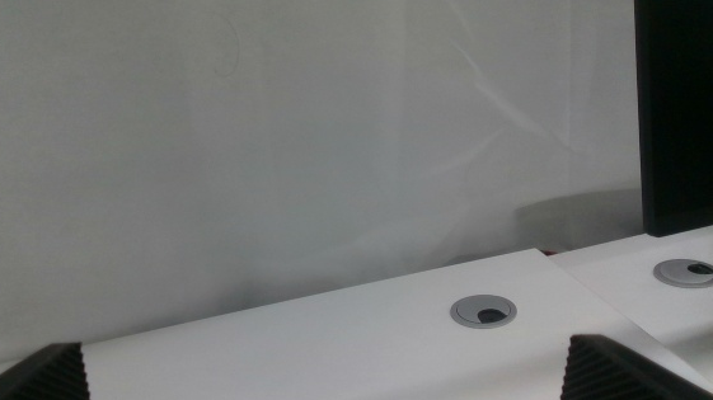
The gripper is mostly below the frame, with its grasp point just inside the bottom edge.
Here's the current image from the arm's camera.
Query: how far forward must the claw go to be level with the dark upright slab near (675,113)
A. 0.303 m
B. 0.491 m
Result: A
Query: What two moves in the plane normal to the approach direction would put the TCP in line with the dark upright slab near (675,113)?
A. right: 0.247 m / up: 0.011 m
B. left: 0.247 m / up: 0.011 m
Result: A
